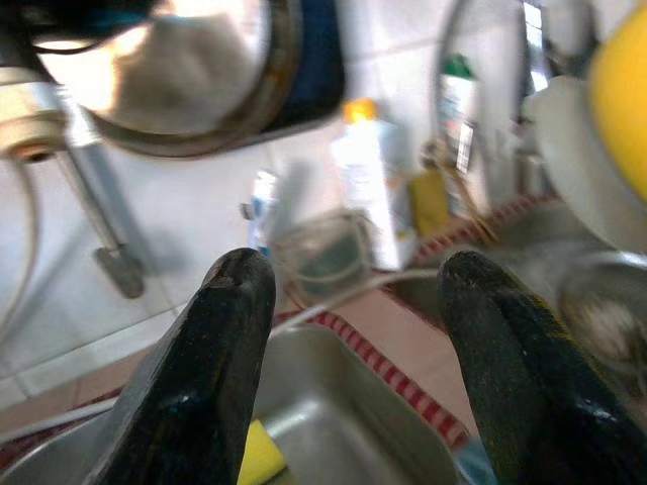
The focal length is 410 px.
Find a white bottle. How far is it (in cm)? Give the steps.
Pixel: (367, 154)
Opposite edges: (356, 101), (397, 268)
Apparent span = √((397 − 356)² + (268 − 101)²) = 172 px
True span ≈ 22.5 cm
Depth = focal length × true span ÷ apparent span = 410 × 22.5 ÷ 172 = 53.6 cm
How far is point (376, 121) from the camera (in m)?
0.51
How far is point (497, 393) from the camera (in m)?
0.07
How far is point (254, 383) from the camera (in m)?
0.09
